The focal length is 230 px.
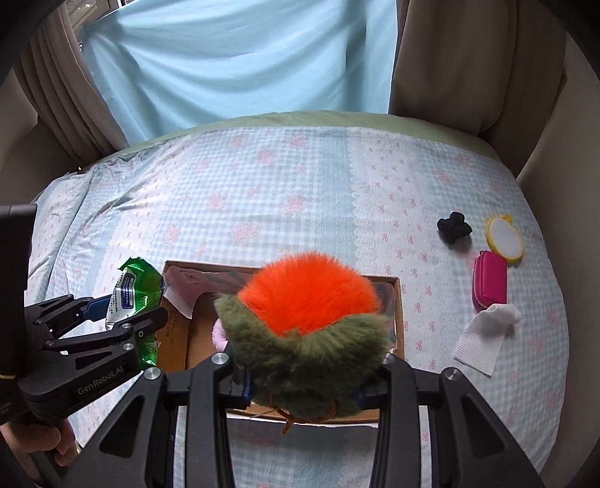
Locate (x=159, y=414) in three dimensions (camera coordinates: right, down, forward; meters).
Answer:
(-0.044, 0.049, 0.049)

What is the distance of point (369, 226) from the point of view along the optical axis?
40.1 centimetres

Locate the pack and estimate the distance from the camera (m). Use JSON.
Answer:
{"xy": [135, 289], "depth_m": 0.150}

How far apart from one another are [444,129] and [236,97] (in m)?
0.780

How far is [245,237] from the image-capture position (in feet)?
1.364

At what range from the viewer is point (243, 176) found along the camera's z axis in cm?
48.8

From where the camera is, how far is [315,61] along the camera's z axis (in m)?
0.600

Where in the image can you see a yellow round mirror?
(504, 240)

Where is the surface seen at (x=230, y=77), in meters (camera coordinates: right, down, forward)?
(-0.267, -0.695, 0.660)

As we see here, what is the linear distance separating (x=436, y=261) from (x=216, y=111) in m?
0.983

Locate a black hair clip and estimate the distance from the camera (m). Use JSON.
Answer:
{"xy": [454, 225], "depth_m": 0.346}

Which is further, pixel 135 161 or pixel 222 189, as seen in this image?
pixel 135 161

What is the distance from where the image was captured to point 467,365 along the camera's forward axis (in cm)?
27.2

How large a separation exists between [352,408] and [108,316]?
0.180 metres

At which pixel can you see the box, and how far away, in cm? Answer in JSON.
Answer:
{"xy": [399, 312], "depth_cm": 23.9}

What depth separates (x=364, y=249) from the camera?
0.384m

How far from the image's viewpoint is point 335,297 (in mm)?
89

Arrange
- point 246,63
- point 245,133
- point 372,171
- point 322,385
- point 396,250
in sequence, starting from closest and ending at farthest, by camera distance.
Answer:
point 322,385 → point 396,250 → point 372,171 → point 245,133 → point 246,63

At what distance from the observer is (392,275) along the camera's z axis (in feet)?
1.178

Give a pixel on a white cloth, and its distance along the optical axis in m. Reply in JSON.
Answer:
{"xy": [486, 338], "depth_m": 0.281}

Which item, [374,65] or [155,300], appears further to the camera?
[374,65]

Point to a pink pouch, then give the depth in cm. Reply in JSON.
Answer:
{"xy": [489, 283], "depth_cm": 28.8}

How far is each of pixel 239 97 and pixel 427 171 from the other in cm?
76.3
